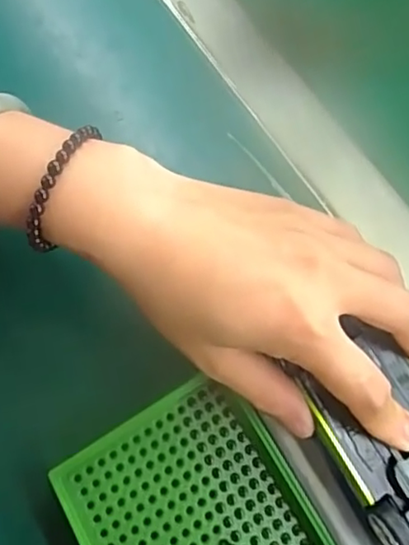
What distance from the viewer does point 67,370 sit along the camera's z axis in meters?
0.312

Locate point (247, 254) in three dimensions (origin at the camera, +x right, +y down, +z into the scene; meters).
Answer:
(0.015, -0.009, 0.231)

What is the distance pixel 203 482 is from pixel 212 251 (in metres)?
0.117

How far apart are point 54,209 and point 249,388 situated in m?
0.106

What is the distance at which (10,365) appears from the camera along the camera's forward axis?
30.7 centimetres

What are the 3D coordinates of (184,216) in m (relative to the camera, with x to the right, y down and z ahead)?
(-0.009, -0.023, 0.231)

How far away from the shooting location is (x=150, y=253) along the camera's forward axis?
8.88 inches

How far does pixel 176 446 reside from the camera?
29.2 centimetres

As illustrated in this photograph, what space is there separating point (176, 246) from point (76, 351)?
11.6 cm

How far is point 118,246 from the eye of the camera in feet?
0.744

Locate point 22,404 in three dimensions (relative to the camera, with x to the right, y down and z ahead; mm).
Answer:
(-90, 62, 302)

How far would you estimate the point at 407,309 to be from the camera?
0.247 meters

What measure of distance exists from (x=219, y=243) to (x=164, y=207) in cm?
2.5

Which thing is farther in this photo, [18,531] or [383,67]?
[383,67]

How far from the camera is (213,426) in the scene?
0.972 ft

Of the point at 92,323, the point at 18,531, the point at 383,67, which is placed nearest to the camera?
the point at 18,531

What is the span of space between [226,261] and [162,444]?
10.6 cm

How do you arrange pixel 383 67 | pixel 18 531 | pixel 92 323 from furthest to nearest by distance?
pixel 383 67
pixel 92 323
pixel 18 531

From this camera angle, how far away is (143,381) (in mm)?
315

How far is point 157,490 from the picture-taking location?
287mm

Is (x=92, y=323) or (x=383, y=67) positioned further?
(x=383, y=67)

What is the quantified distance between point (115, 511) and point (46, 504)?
0.109 feet
